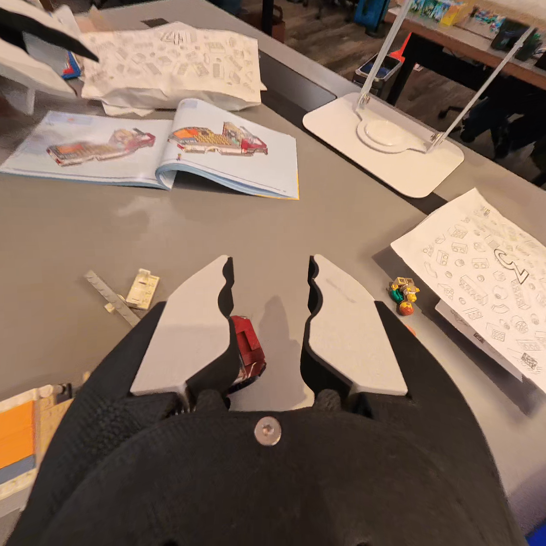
The point at (334,121) has a depth from the camera of 37.2 centimeters.
Along the camera's viewing axis, the point at (361,359) is 7.0 centimeters out.
The camera is separated from the point at (165,85) by 32.2 centimeters.
Looking at the point at (56,390) and the point at (78,21), the camera sits closer to the point at (56,390).
In camera coordinates, the point at (312,93) has a depth of 41.2 centimeters.
The vector from the point at (78,21) to the point at (361,359) has a length of 76.6 centimeters.
The point at (165,85) and the point at (312,93) sit about 24.8 centimeters from each other.
From the lens, the point at (314,323) is about 8.2 centimeters away.
